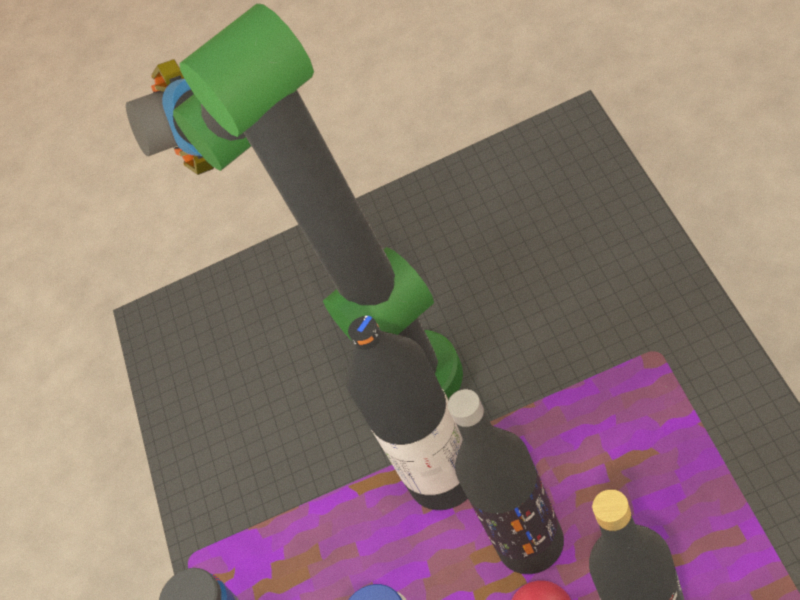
Guess how far the bottle located at 630,556 is from the lens. Measure in feet. Just the number.
3.7
Guess how far pixel 441,1 is from the lens. Measure in feet. Just the number.
10.9
Guess how far pixel 605,478 is from the lens. Measure in feet. Just the number.
4.7
Guess how far pixel 670,179 is from the lens. Measure in feet. Just the number.
9.1
Guess how far pixel 24,541 is from the lens. Measure in feet. Just the number.
8.8
